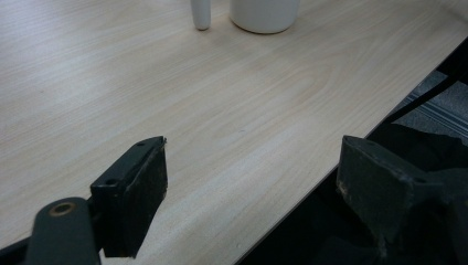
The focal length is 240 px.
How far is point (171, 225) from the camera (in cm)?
12.7
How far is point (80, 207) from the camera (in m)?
0.06
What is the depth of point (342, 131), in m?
0.17
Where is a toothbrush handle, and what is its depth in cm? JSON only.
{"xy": [202, 13], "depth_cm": 22.5}
